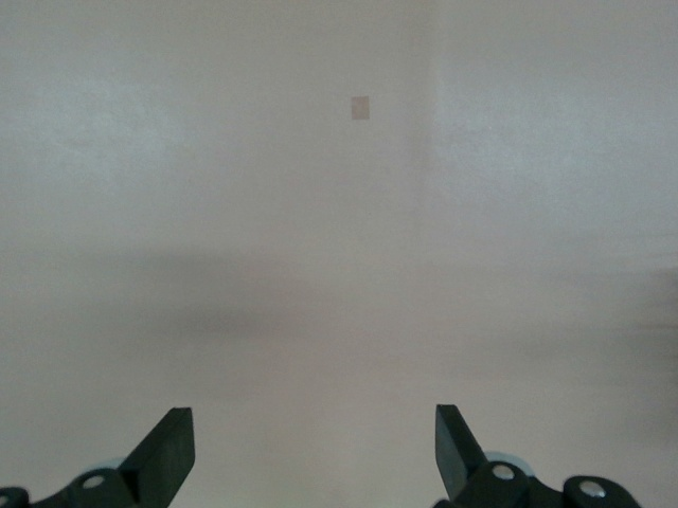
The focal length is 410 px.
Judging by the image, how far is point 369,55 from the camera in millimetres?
526

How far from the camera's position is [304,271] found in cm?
57.8

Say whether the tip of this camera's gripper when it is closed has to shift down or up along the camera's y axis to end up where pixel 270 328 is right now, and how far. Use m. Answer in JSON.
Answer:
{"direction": "down", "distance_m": 0.039}

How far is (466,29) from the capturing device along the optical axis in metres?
0.518

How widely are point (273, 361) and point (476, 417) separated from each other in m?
0.314

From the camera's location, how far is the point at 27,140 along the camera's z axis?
1.809ft

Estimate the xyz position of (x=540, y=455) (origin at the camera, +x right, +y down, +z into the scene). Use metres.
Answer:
(0.303, 0.301, 0.621)

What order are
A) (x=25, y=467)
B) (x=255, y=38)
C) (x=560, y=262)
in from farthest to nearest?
(x=25, y=467) → (x=560, y=262) → (x=255, y=38)

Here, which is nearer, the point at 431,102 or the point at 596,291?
the point at 431,102

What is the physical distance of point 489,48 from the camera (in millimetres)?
522

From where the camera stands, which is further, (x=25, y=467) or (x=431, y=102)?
(x=25, y=467)

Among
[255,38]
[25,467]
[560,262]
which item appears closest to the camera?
[255,38]

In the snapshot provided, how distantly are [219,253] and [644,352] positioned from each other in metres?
0.628

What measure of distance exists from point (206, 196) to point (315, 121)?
0.180 metres

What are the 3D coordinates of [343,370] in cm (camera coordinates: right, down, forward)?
(0.2, 16.5, 60.3)

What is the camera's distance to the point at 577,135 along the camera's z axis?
0.539m

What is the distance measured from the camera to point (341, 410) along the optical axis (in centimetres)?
61.4

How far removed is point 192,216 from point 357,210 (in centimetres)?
22.9

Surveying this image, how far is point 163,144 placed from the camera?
0.550 metres

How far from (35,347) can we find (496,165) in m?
0.713

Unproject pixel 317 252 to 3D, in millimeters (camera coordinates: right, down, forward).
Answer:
(-35, -9, 573)

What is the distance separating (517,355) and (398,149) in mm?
341

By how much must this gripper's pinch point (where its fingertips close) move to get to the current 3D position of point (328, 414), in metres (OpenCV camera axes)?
(-0.010, 0.172, 0.451)

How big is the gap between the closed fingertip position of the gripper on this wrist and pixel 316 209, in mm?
420

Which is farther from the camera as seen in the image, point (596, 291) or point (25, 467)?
point (25, 467)

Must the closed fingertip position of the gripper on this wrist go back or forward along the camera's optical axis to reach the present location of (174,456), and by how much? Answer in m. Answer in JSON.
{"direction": "back", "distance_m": 0.031}

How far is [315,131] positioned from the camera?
0.544m
